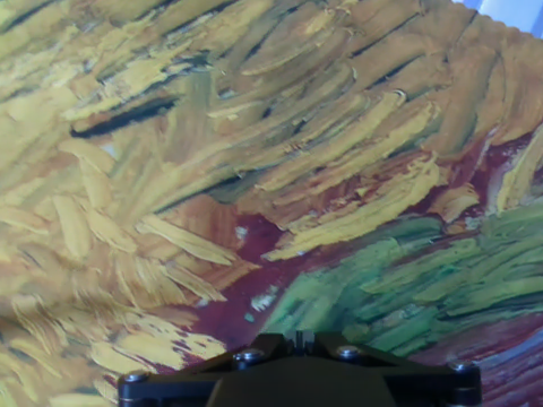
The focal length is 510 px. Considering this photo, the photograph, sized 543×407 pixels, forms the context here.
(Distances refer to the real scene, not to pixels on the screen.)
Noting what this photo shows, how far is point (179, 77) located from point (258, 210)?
86mm

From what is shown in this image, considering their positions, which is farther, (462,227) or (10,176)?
(10,176)

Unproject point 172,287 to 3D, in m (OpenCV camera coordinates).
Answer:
(-0.054, 0.046, 0.284)

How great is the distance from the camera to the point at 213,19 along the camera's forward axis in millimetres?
285

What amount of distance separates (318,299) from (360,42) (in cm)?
14.3

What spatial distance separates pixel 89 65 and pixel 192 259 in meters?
0.122

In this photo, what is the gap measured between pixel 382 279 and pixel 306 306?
4.5 centimetres

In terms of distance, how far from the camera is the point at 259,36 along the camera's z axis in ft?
0.926

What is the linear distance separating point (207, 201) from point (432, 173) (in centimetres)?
12.4

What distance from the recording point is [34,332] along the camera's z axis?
29.1cm

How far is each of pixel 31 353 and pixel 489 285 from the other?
252mm

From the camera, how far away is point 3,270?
0.293 metres

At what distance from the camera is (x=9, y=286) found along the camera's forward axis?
0.960ft

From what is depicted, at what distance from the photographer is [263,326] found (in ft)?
0.920

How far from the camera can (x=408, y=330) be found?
27.3cm

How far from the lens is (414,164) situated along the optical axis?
0.275m

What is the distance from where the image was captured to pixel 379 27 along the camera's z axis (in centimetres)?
27.7

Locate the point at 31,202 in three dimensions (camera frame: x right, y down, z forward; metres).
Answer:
(-0.132, 0.000, 0.293)

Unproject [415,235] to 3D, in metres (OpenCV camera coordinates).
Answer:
(0.079, 0.018, 0.274)

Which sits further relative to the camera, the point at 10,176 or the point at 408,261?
the point at 10,176
